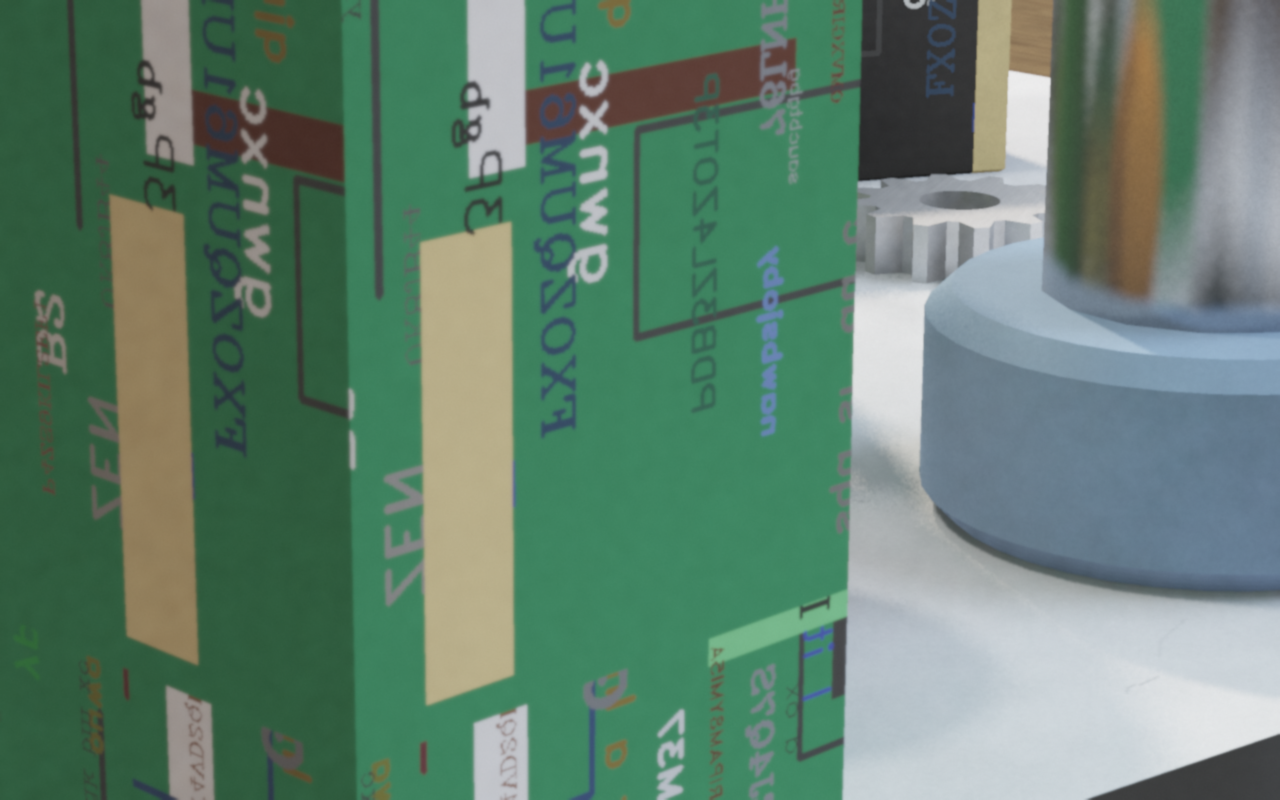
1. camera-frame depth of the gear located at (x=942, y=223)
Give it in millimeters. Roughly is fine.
Roughly 672mm.
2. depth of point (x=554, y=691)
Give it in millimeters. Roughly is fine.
Roughly 300mm.
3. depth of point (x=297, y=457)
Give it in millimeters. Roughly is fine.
Roughly 282mm.
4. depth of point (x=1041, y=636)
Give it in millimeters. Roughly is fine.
Roughly 489mm.
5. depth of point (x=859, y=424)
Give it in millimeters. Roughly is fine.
Roughly 584mm.
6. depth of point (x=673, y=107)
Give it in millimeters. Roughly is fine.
Roughly 296mm.
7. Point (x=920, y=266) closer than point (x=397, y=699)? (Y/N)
N.
